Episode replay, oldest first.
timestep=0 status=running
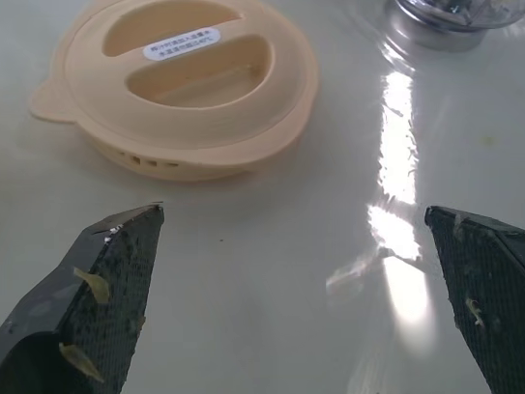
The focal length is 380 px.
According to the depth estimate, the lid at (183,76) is nineteen centimetres from the camera.
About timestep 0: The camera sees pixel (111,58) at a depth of eighteen centimetres.
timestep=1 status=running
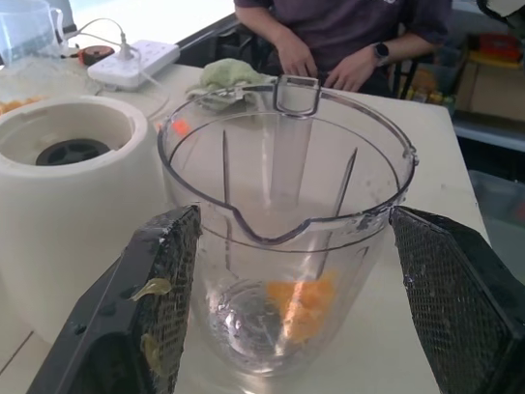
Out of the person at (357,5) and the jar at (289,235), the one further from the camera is the person.
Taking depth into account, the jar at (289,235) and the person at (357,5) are ninety-seven centimetres apart.
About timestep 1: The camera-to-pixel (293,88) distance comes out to twenty-four centimetres.
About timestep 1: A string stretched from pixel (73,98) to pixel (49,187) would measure nine centimetres.
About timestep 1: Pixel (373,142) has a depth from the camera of twenty-two centimetres.
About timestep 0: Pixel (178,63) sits eighteen centimetres from the camera.
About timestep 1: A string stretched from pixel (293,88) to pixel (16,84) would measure forty-seven centimetres.
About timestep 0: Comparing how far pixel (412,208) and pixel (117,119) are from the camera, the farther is pixel (412,208).
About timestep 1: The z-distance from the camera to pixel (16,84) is fifty-two centimetres.
